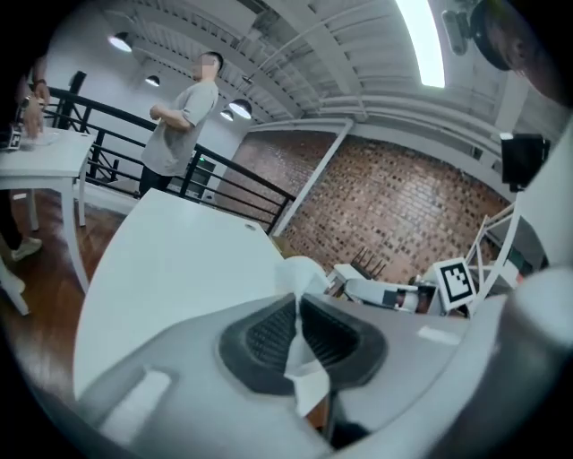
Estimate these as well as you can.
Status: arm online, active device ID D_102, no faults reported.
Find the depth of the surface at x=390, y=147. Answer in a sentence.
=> In camera coordinates, the surface at x=390, y=147 has a depth of 1.33 m.
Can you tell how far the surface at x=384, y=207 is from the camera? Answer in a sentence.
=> Measured from the camera, the surface at x=384, y=207 is 1.29 m away.
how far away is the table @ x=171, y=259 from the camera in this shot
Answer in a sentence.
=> The table @ x=171, y=259 has a depth from the camera of 0.25 m.
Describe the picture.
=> A fisheye view shows dark gripper pads holding something white and thin near a white table, with a person standing by a black railing and a brick wall behind.
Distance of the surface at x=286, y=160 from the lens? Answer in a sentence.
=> Relative to the camera, the surface at x=286, y=160 sits at a depth of 2.61 m.
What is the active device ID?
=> D_102
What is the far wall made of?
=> The far wall seems to be made of brick.
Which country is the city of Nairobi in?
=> Nairobi is in Kenya.
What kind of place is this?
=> An indoor room with white tables
